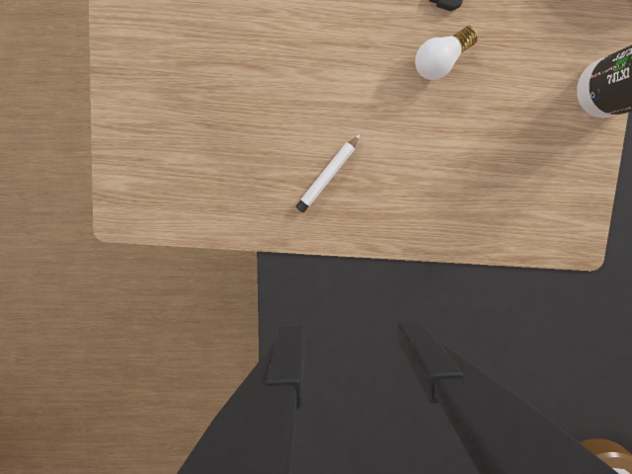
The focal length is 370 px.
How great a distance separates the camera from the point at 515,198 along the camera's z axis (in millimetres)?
351

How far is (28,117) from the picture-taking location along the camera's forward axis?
1.049m

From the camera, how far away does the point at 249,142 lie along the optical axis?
344mm

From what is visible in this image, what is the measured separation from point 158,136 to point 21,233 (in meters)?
1.047

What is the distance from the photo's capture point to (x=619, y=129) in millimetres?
343

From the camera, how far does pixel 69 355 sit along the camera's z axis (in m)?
1.143

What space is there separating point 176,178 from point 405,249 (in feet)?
0.748

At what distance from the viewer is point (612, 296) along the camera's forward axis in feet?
1.204

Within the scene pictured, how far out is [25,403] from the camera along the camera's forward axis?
45.84 inches

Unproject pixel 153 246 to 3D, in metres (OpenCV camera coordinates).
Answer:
(-0.483, 0.028, 1.099)

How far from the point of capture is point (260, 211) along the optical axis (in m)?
0.352

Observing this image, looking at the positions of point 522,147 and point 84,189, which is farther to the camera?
point 84,189

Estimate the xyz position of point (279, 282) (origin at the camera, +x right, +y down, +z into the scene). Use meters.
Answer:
(-0.035, 0.045, 0.364)

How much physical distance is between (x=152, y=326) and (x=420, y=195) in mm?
1033

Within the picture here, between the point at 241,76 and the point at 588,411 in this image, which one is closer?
the point at 241,76

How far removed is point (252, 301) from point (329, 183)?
83.8 cm

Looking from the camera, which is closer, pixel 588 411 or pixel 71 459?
pixel 588 411
